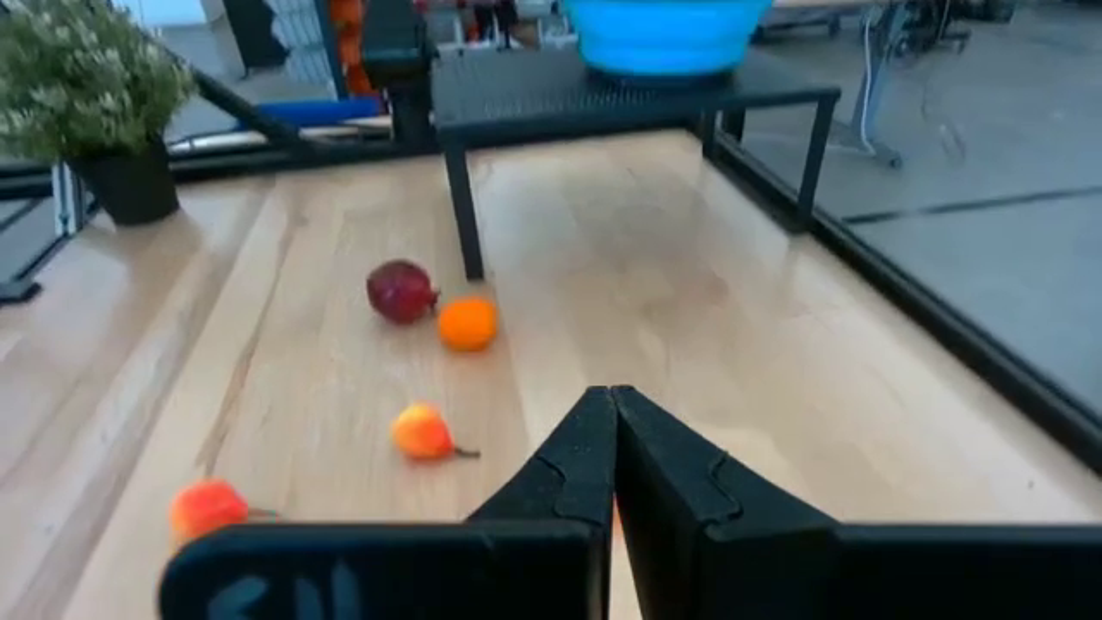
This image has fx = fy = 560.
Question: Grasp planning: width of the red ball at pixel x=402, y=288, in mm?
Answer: About 47 mm across.

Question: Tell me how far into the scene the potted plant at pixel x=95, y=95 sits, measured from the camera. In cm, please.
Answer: Looks like 48.5 cm.

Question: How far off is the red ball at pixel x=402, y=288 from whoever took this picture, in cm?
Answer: That's 41.6 cm.

